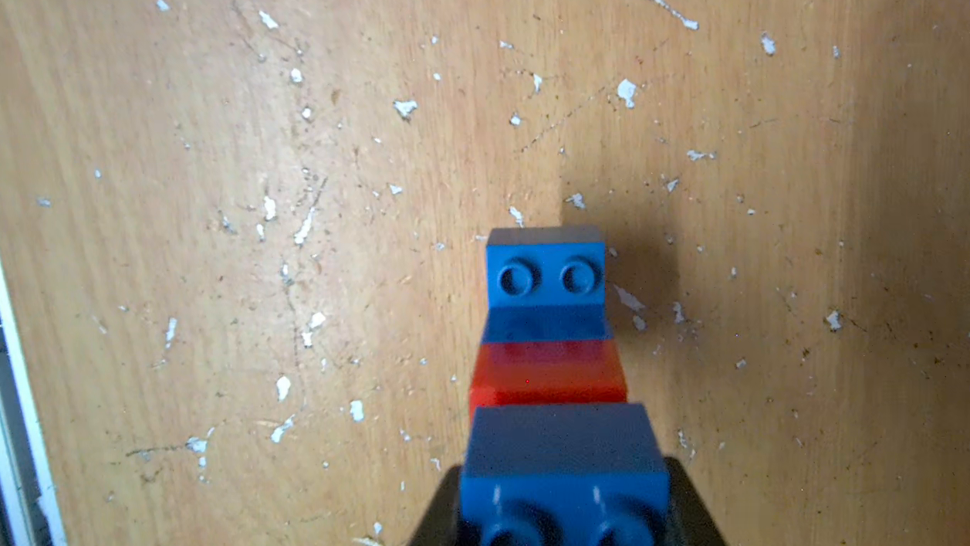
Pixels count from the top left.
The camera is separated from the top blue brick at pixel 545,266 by 5 in.
